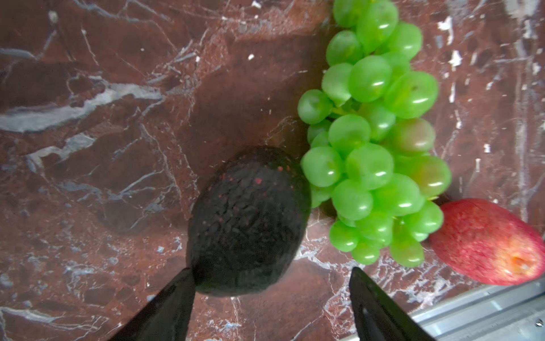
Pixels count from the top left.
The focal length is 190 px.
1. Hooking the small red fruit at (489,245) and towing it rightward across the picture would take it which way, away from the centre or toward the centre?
away from the centre
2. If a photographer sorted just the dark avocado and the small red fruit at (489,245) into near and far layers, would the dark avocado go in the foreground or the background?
the foreground
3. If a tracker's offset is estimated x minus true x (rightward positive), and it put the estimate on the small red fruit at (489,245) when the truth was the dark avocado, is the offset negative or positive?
positive
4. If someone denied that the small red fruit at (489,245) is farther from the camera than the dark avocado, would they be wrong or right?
wrong
